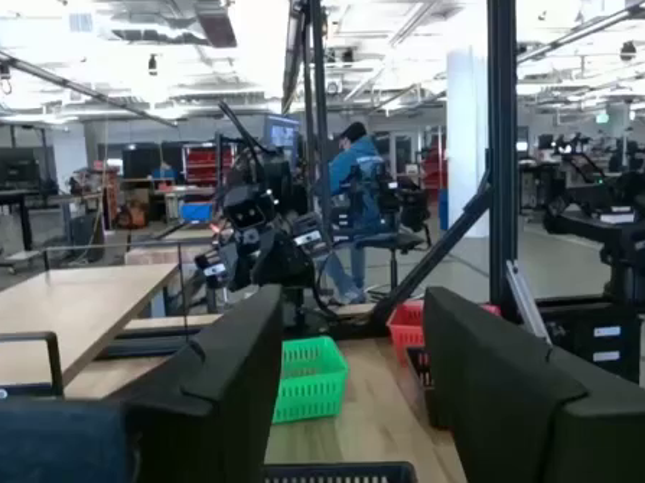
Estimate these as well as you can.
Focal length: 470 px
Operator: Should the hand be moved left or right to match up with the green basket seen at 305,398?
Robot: The green basket seen at 305,398? left.
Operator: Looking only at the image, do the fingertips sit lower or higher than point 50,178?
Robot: In the image, the fingertips appear lower than point 50,178.
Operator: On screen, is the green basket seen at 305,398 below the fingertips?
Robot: Yes.
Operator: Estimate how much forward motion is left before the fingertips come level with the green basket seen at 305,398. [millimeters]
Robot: Still 325 mm.
